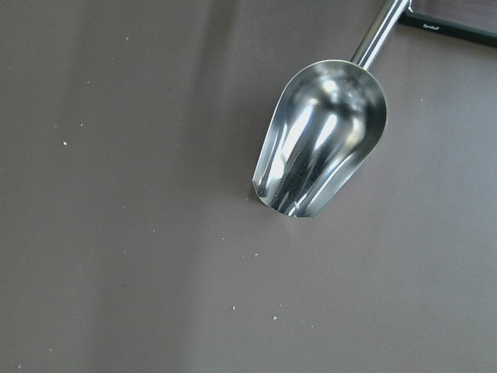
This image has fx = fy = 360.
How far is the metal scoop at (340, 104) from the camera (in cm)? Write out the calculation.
Real size ≈ 9.4 cm
Endpoints: (291, 80), (384, 126)
Apparent size = √((384 - 291)² + (126 - 80)²) = 104 px
Depth = focal length · real size / apparent size = 360 · 9.4 / 104 = 32.5 cm
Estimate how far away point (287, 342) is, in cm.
35.0
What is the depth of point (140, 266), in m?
0.34
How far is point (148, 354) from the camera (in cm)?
34.1
